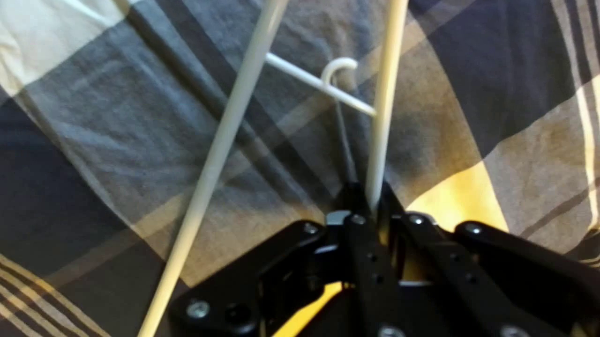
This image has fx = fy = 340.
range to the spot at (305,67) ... 6 in
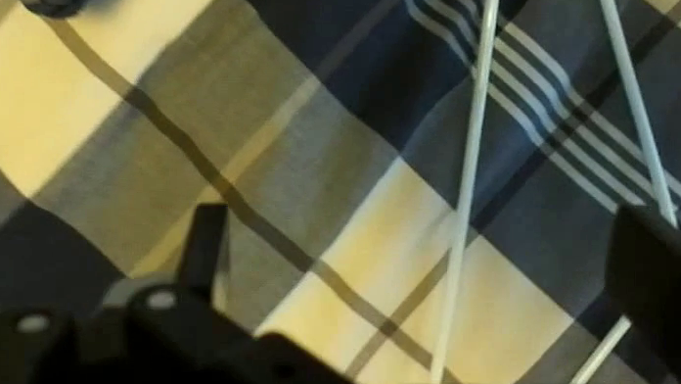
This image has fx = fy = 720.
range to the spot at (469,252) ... 17 in
